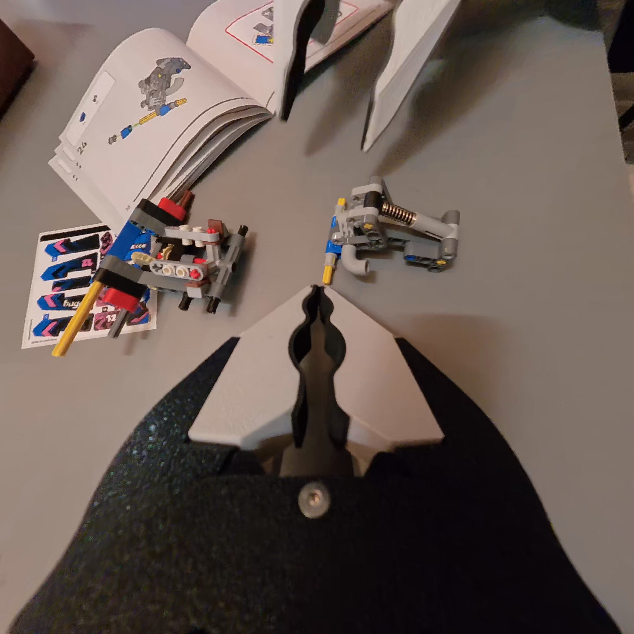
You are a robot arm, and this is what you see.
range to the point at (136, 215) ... 6.0 inches
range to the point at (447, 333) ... 5.6 inches
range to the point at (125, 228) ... 6.0 inches
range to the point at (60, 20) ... 9.3 inches
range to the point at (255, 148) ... 7.2 inches
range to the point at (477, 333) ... 5.5 inches
